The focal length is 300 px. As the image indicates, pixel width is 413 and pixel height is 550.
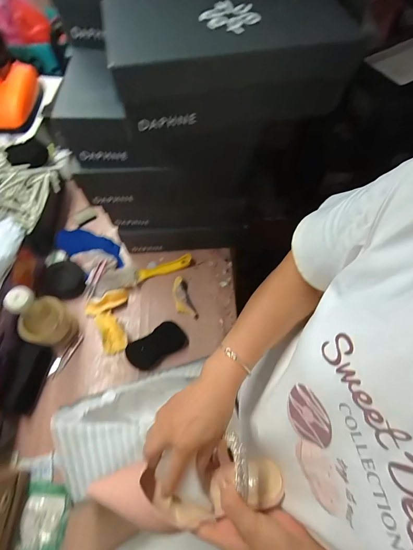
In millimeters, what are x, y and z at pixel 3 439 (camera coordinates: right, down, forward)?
(-382, 310, 556)

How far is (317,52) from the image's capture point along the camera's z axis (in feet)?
1.12

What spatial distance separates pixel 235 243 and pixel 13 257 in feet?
1.57

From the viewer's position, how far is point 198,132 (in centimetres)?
41.1

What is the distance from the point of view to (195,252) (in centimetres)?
74.2

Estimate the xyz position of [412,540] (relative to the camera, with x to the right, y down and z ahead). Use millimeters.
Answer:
(133, 172, 191)

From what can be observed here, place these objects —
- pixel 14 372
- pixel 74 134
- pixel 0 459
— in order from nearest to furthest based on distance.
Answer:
1. pixel 74 134
2. pixel 0 459
3. pixel 14 372

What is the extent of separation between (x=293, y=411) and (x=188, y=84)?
36.8cm

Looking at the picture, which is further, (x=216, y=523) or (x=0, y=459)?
(x=0, y=459)

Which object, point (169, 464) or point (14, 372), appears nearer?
point (169, 464)

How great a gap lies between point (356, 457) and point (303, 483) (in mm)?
102

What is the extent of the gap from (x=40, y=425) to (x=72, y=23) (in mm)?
720

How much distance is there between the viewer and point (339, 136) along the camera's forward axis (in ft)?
2.81

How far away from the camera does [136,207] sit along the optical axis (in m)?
0.60

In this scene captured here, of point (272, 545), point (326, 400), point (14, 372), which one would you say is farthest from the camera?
point (14, 372)

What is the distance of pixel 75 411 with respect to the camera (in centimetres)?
49.4

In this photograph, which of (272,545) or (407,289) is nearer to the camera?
(407,289)

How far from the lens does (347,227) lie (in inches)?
11.16

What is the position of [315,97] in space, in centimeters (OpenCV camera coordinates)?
(14.5, -23.8, 39.6)

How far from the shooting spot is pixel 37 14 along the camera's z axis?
88.7 cm

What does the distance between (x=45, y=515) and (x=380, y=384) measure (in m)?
0.60

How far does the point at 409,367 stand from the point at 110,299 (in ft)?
1.95

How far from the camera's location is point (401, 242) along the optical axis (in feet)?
0.72
